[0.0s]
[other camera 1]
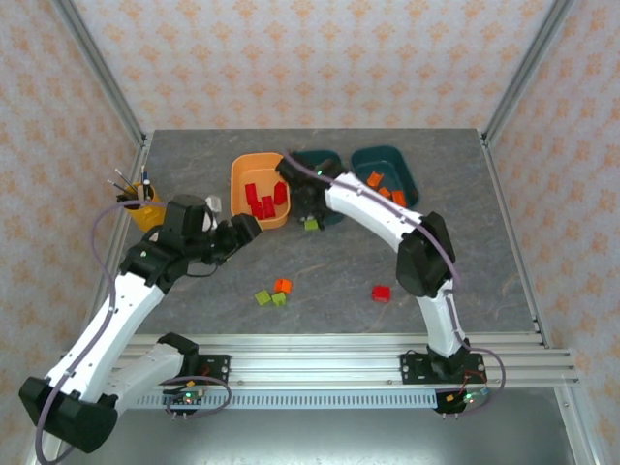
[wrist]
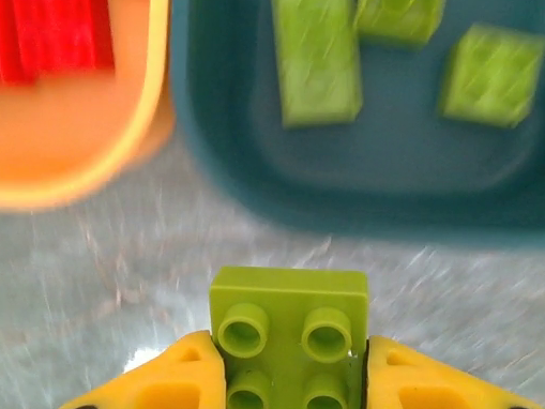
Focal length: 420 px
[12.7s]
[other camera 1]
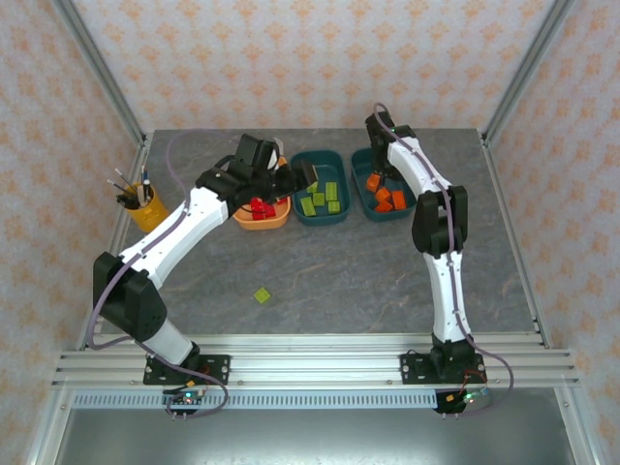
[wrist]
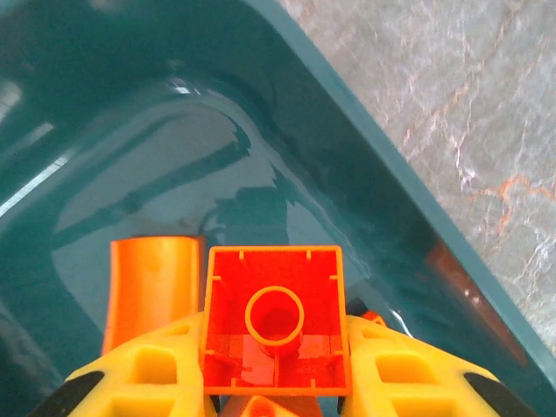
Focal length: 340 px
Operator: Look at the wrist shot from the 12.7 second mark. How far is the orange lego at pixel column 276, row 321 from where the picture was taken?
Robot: The camera is 8.3 cm from the orange lego at pixel column 276, row 321.
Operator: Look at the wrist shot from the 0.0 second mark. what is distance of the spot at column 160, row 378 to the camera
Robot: That's 7.2 cm.
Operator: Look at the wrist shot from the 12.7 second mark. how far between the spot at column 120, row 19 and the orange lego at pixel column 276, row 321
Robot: It's about 9.7 cm.
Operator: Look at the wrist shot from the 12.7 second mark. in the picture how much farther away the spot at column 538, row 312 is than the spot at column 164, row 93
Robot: 2.4 cm.
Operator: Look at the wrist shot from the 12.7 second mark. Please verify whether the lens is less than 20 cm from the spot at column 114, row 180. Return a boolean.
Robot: true
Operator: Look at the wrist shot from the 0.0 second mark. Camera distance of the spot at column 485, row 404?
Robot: Estimated at 6.1 cm.
